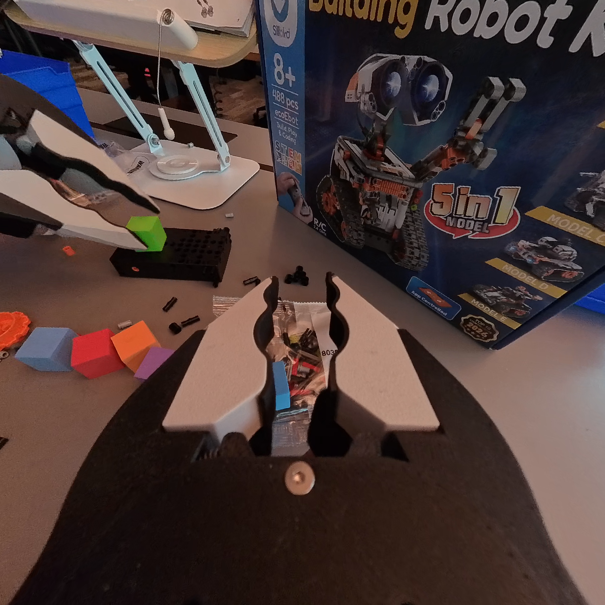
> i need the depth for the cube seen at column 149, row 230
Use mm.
About 238 mm
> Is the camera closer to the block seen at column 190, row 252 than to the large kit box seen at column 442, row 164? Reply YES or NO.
NO
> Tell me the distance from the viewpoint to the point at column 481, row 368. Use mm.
About 226 mm
